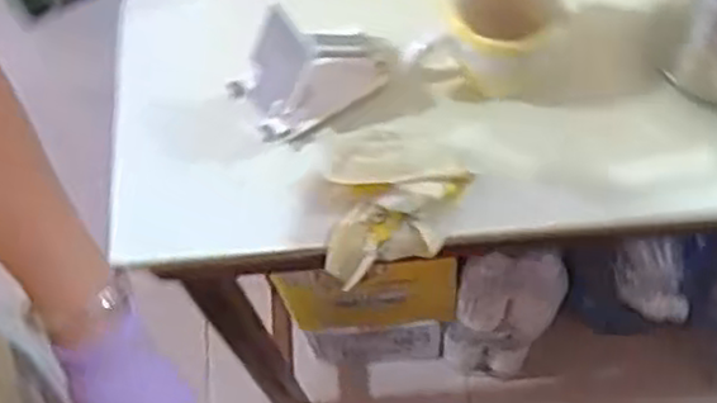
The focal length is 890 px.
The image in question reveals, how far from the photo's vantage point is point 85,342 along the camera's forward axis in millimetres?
499

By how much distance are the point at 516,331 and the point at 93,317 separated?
71.5 cm

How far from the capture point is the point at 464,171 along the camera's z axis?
69.5cm

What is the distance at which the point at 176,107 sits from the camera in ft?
2.573

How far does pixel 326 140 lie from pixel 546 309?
1.334ft

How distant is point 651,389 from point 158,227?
2.798 feet

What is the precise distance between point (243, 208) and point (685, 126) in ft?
1.236

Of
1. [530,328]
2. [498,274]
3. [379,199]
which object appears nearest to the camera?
[379,199]

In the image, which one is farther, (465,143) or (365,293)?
(365,293)

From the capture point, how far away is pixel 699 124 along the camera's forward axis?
2.320 ft

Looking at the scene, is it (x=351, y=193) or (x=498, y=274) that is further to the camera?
(x=498, y=274)

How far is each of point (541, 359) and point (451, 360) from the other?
0.140 meters

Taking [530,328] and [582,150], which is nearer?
[582,150]

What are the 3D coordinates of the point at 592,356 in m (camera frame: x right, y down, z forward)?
(0.363, 0.241, 1.360)

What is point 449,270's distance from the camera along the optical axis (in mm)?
997

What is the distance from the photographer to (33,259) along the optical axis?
50.0 centimetres

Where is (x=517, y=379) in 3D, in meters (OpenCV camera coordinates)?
(0.246, 0.275, 1.359)

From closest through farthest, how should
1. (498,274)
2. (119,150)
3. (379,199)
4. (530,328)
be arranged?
1. (379,199)
2. (119,150)
3. (498,274)
4. (530,328)

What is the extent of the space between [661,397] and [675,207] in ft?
2.406

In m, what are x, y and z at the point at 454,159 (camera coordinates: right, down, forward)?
(0.075, -0.033, 0.697)

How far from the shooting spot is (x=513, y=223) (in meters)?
0.689

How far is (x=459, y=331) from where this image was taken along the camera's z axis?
3.998 feet

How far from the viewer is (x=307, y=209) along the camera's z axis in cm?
73.9
